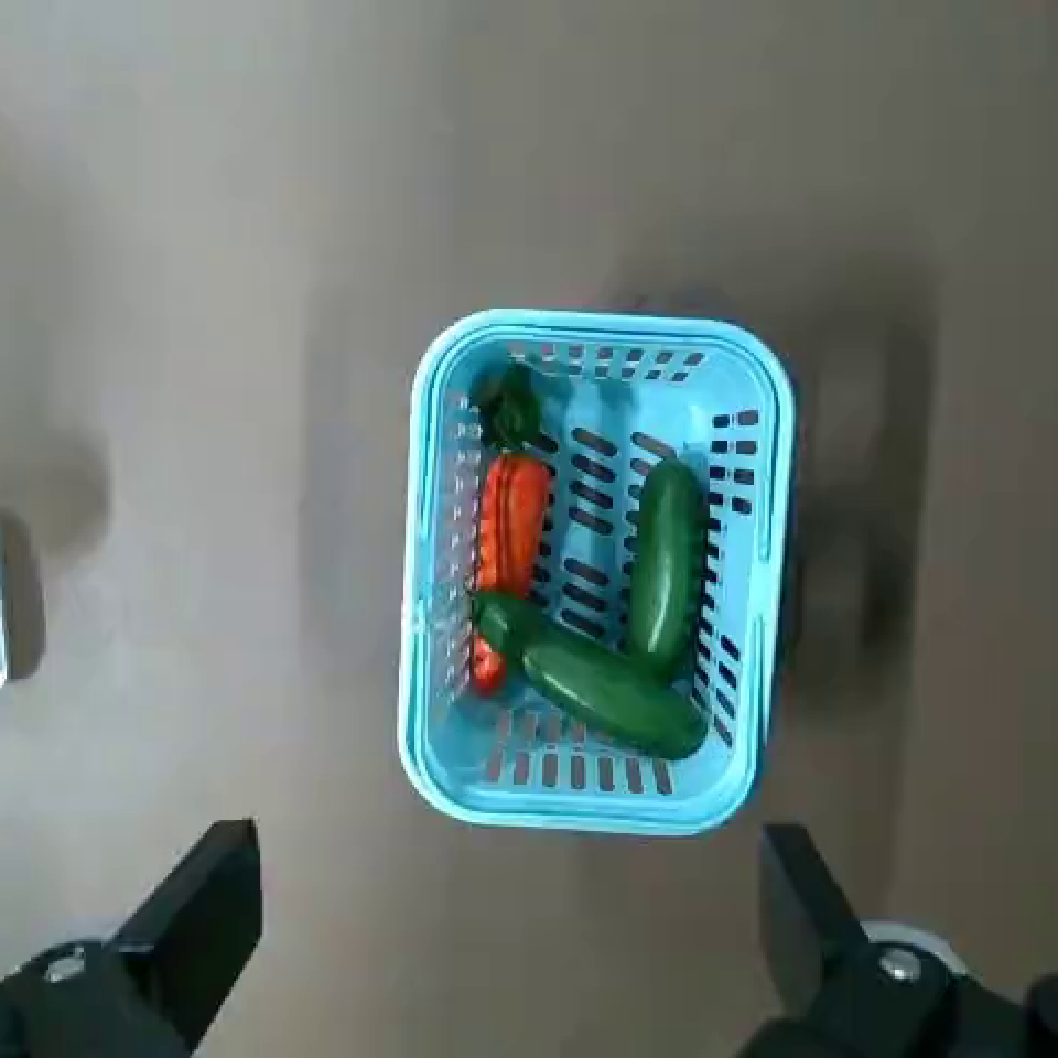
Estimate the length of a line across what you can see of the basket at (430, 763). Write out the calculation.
True size ≈ 27.2 cm
Opposite edges: (580, 829), (611, 314)
Size in the image = √((611 − 580)² + (829 − 314)²) = 516 px
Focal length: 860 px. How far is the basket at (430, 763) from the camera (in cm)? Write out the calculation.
Depth = focal length × true size ÷ size in the image = 860 × 27.2 ÷ 516 = 45.3 cm
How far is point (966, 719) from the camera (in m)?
0.611
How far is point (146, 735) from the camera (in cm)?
61.9
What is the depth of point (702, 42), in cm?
56.8
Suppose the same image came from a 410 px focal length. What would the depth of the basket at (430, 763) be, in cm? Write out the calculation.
Depth = focal length × true size ÷ size in the image = 410 × 27.2 ÷ 516 = 21.6 cm
